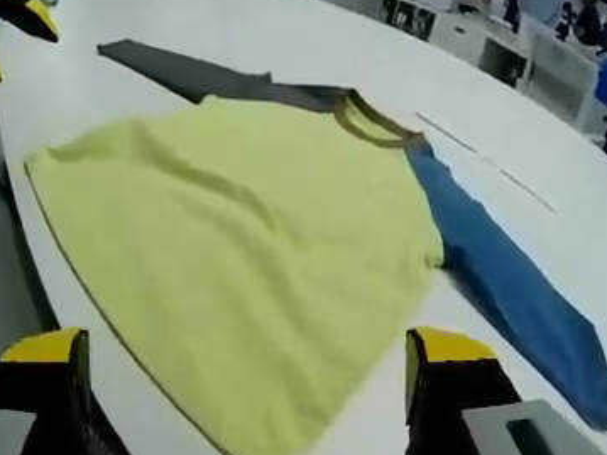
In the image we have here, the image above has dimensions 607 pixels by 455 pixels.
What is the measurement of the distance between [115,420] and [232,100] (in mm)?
403

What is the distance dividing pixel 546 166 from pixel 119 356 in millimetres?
712

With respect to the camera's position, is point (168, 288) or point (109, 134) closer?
point (168, 288)

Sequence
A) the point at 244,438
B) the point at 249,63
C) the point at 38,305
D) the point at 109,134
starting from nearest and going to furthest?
the point at 244,438, the point at 38,305, the point at 109,134, the point at 249,63

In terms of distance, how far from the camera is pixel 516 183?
482 mm

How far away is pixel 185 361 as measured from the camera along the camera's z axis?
213mm

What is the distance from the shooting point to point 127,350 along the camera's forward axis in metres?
0.209

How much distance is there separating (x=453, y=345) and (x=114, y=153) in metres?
0.354

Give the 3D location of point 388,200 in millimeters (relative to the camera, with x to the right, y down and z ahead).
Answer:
(91, -27, 376)

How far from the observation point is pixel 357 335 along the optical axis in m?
0.254

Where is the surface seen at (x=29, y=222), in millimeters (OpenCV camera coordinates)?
(-240, 4, 250)

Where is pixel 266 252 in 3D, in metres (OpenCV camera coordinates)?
(-0.030, 0.021, 0.292)

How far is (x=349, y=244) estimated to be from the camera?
0.319 meters

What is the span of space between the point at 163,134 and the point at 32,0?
8.02 inches

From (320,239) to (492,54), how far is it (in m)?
2.375

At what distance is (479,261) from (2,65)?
2.652ft

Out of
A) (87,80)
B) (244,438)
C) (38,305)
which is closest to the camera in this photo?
(244,438)

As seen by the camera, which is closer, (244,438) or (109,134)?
(244,438)

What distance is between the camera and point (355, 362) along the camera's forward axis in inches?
9.30

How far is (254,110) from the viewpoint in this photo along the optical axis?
446 mm

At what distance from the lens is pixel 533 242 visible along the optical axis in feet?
1.272

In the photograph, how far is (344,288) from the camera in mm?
283

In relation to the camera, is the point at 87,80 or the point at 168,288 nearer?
the point at 168,288
